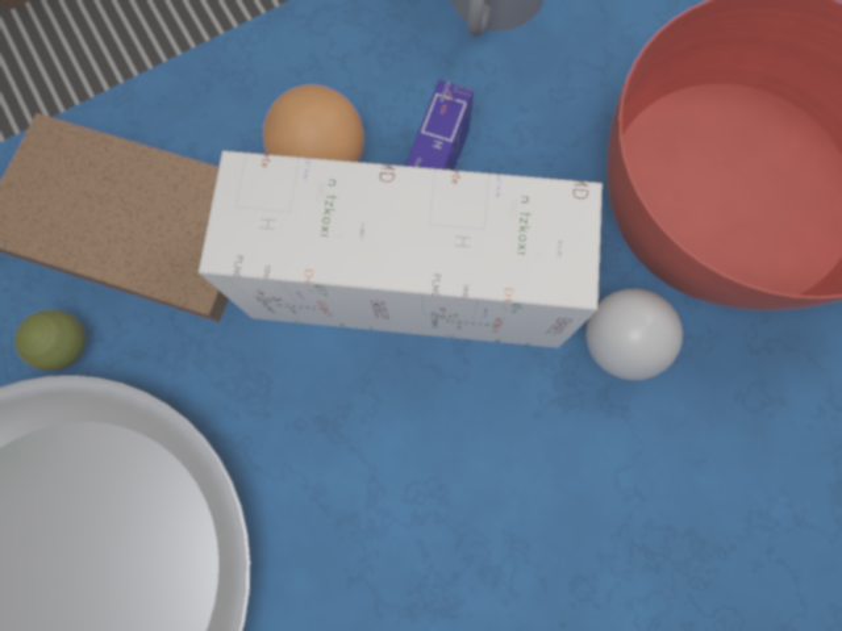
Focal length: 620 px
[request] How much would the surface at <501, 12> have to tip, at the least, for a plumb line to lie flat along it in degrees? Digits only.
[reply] 1
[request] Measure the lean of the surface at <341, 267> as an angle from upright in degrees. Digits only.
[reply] 90
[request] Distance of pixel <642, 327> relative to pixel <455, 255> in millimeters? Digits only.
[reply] 122
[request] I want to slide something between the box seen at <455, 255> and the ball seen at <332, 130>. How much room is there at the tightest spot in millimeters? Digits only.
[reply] 17
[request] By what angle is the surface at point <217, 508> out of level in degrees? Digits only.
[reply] 27
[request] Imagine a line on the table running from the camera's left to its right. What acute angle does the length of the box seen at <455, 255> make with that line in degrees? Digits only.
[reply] 6
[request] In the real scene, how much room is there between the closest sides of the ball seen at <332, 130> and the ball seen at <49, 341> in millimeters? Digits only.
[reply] 163
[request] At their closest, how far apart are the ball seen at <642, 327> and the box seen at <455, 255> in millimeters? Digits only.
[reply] 12
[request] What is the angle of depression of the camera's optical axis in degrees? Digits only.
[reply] 76
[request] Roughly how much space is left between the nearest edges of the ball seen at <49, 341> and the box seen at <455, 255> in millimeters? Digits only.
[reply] 105
